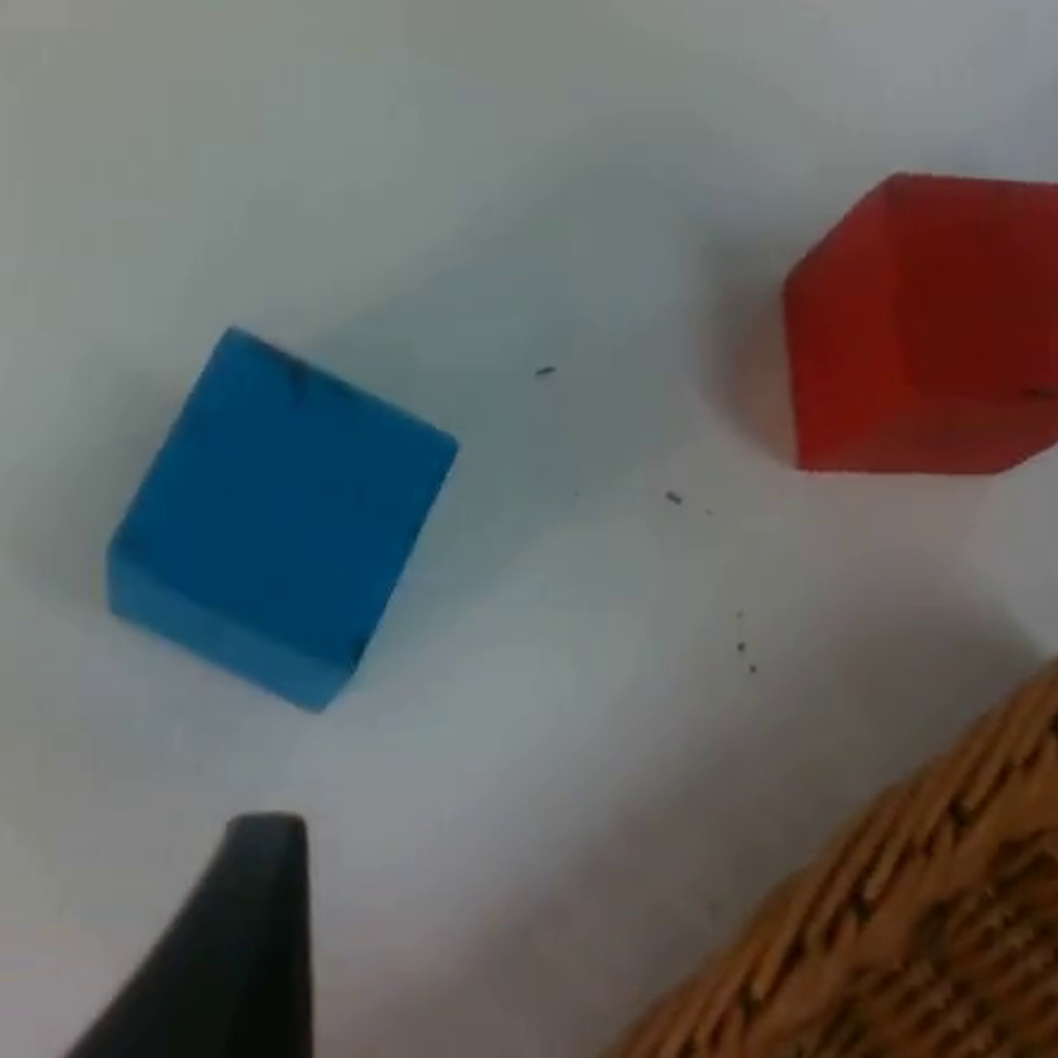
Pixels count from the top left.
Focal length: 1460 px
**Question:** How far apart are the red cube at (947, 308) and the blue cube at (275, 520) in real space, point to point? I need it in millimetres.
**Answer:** About 142 mm.

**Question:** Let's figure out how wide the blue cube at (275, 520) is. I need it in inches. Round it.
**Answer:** About 2 in.

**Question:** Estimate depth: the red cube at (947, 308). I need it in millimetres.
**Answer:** About 294 mm.

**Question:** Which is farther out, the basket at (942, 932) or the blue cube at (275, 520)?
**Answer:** The blue cube.

